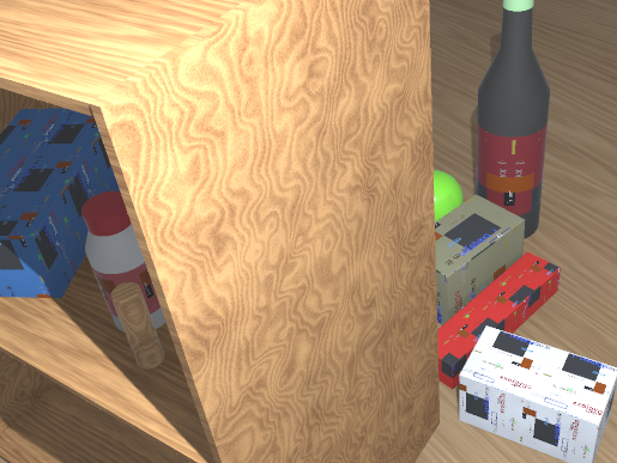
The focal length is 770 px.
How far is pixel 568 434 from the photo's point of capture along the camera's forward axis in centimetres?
66.6

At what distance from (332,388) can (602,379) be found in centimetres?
28.9

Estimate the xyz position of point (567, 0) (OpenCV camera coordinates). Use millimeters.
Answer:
(472, -422, 1393)

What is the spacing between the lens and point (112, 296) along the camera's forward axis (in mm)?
468

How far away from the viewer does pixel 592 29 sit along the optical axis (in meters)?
1.30

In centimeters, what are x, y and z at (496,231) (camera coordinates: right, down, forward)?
(20.1, 0.0, 82.1)

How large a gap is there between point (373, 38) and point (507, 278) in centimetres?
46.6

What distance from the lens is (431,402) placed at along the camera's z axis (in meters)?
0.70

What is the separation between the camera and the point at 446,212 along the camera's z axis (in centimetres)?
91.5

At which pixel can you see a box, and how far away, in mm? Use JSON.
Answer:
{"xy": [495, 310], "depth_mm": 792}

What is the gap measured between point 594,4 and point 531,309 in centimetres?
78.6

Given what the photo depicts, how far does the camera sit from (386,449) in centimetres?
63.5

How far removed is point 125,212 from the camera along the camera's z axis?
1.578ft

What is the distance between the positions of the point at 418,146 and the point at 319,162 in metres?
0.12

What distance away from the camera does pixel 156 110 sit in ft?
0.99

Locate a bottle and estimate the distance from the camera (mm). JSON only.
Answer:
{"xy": [513, 115], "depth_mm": 809}
